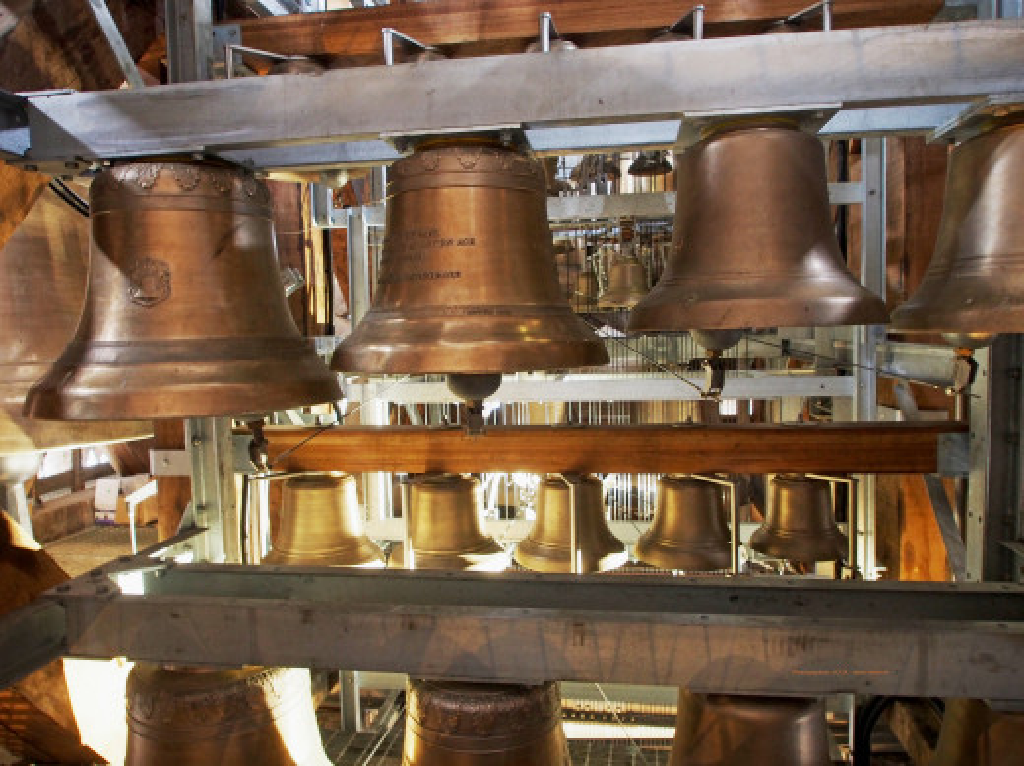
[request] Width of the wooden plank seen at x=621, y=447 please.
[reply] 0.11 metres
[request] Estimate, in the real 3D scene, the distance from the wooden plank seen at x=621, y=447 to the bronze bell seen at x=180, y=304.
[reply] 1.27 metres
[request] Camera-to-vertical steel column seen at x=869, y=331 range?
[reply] 3.49 metres
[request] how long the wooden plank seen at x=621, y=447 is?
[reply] 1.85 metres
